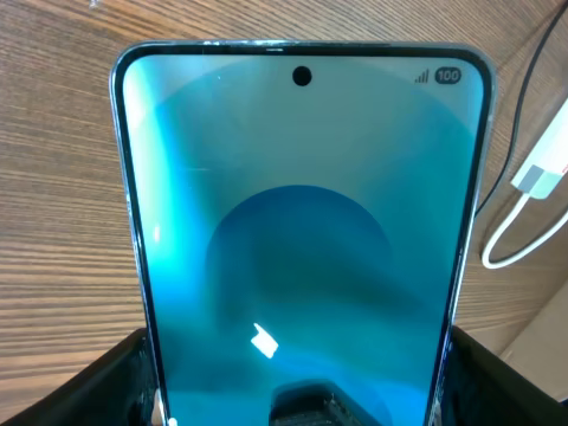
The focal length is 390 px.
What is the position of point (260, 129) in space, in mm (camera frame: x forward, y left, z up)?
(75, 4, 16)

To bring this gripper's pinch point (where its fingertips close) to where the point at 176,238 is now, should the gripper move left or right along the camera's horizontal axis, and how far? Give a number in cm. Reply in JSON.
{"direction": "left", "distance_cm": 2.5}

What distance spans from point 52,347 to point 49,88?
7.02 inches

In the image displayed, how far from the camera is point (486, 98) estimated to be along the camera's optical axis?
0.072 metres

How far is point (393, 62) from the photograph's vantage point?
70 mm

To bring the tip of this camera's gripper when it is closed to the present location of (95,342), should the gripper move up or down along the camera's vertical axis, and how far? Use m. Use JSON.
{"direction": "down", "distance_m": 0.059}

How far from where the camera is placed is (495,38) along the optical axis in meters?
0.283

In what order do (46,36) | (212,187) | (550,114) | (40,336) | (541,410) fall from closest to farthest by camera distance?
1. (541,410)
2. (212,187)
3. (46,36)
4. (40,336)
5. (550,114)

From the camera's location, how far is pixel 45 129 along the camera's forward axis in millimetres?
190

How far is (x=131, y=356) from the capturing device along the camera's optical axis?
0.075 m

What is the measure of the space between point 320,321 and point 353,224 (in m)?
0.025

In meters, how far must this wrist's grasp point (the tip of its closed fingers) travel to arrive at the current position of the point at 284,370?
0.005

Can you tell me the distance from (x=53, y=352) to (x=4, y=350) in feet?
0.093

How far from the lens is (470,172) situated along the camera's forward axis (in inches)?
2.99

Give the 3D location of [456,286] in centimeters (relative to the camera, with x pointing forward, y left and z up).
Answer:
(8.4, -3.9, -1.7)

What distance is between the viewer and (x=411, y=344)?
0.292 feet

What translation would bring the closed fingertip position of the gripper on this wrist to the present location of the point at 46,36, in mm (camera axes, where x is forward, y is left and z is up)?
(75, 106, 111)

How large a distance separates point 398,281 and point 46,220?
20.4 cm

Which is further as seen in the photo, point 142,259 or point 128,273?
point 128,273

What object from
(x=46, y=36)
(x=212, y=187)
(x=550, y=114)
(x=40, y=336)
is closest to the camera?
(x=212, y=187)

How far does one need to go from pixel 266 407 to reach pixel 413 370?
0.123ft

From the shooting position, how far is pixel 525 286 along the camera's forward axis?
61.3cm

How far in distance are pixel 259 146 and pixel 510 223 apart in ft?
1.577

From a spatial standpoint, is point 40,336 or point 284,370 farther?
point 40,336

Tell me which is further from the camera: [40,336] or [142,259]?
[40,336]

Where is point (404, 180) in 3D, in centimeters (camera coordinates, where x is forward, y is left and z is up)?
(7.7, -2.4, 0.7)

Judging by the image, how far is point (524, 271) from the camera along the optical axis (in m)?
0.574
